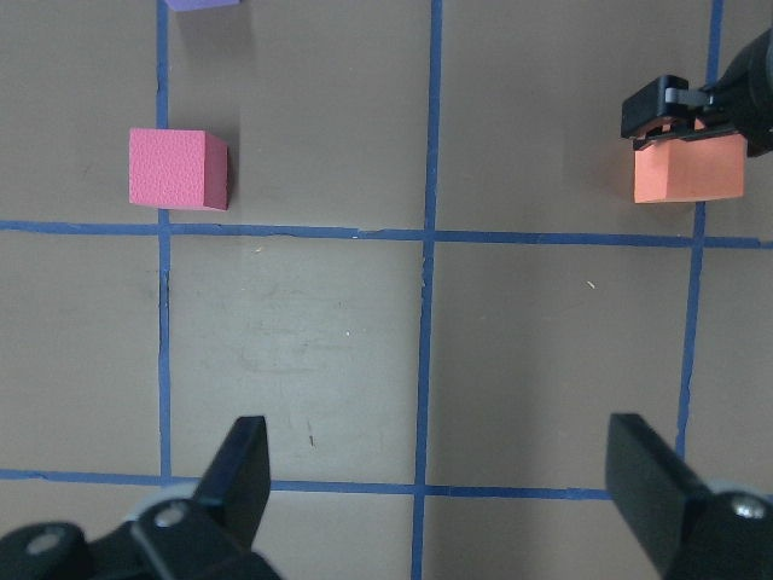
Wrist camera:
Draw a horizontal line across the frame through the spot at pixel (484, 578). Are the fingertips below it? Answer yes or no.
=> No.
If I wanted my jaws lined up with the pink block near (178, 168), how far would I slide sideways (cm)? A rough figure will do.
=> 19 centimeters to the left.
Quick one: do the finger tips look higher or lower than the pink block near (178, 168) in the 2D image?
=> In the 2D image, the finger tips appear lower than the pink block near (178, 168).
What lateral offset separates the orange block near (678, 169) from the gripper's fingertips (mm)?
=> 201 millimeters to the right, more or less.
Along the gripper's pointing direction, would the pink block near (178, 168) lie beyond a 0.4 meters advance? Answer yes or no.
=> No
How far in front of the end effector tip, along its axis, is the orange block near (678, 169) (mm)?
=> About 306 millimeters along the axis.
